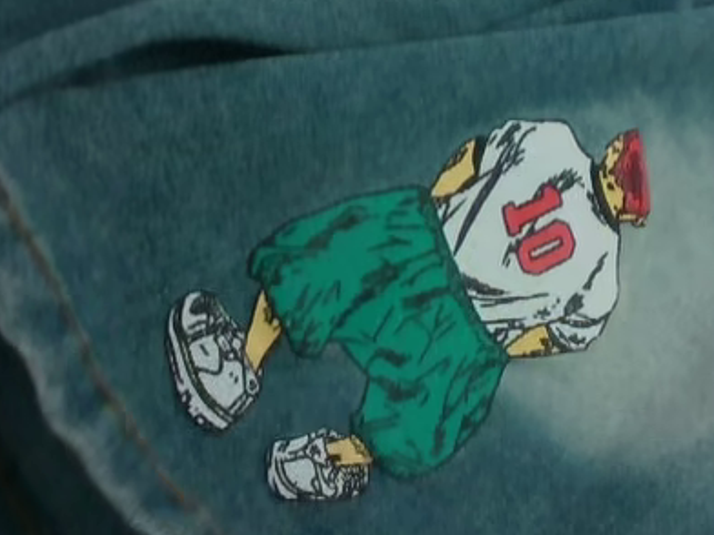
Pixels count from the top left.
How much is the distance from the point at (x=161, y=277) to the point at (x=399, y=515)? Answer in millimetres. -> 67 mm
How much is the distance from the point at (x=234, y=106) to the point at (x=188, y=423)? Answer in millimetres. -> 65 mm
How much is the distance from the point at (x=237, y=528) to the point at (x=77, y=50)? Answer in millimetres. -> 92 mm
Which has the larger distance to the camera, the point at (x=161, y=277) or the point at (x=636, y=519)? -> the point at (x=636, y=519)
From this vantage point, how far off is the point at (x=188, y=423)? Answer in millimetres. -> 202 mm
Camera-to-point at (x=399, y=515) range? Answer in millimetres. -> 221 mm
